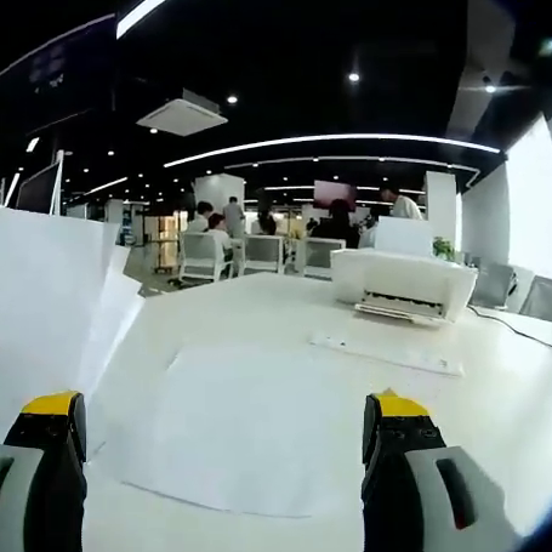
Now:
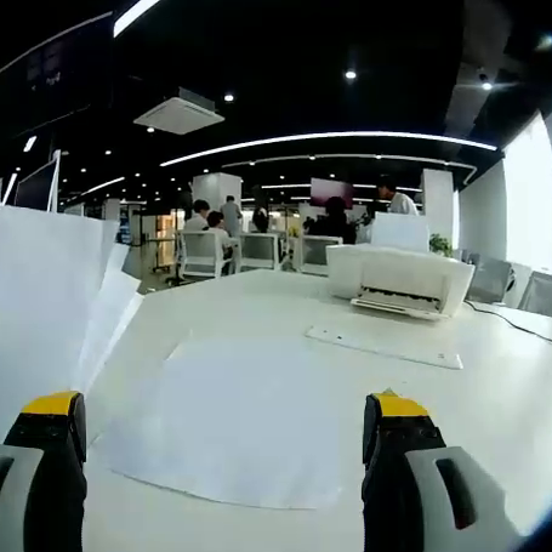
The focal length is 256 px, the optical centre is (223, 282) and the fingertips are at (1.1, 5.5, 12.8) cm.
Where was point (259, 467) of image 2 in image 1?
[261, 475]
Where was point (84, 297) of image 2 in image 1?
[85, 301]
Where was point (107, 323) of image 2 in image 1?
[109, 326]
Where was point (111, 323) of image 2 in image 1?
[112, 326]
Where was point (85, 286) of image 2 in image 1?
[86, 290]
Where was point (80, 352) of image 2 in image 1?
[81, 356]
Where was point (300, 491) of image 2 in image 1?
[302, 499]
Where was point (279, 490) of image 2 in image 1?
[281, 498]
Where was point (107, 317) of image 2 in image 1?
[108, 320]
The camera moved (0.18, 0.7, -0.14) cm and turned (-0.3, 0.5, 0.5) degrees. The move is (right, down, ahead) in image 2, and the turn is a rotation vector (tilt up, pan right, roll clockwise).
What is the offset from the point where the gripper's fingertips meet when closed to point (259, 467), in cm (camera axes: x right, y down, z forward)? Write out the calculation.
Same point in image 1: (261, 475)
Lens distortion: too large to triangulate
Depth ≈ 16.4 cm
Right of the camera ≈ 2.8 cm
Down from the camera ≈ 14.8 cm
Offset = (right, down, depth) - fingertips = (2.8, 14.8, 16.4) - (1.1, 5.5, 12.8) = (1.7, 9.3, 3.6) cm
If I closed now, would that point be between the fingertips? no
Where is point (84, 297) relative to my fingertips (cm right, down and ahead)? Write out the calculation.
Same point in image 1: (85, 301)
Lens distortion: too large to triangulate
Depth ≈ 18.5 cm
Right of the camera ≈ -11.3 cm
Down from the camera ≈ 1.3 cm
Offset = (right, down, depth) - fingertips = (-11.3, 1.3, 18.5) - (1.1, 5.5, 12.8) = (-12.4, -4.2, 5.7) cm
If I closed now, would that point be between the fingertips? no
